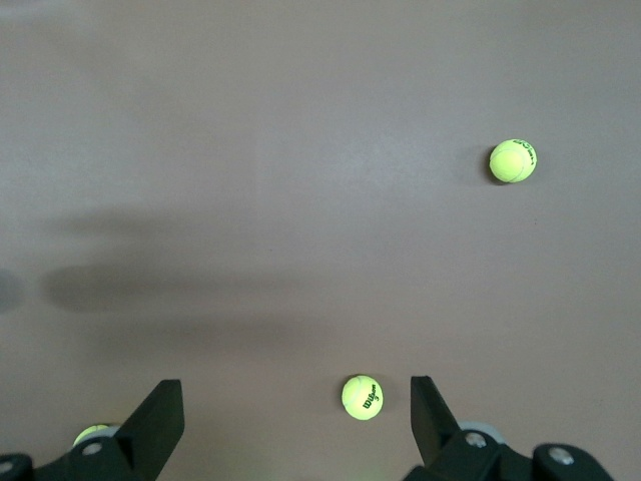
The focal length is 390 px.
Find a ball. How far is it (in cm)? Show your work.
Position in the image: (362, 391)
Opposite edges: (347, 382), (378, 413)
Span in pixels = √((378 - 347)² + (413 - 382)²) = 44 px
True span ≈ 6.9 cm
Depth = focal length × true span / span in pixels = 390 × 6.9 / 44 = 61.2 cm
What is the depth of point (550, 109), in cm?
63.3
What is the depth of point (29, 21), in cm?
62.8
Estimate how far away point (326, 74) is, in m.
0.63
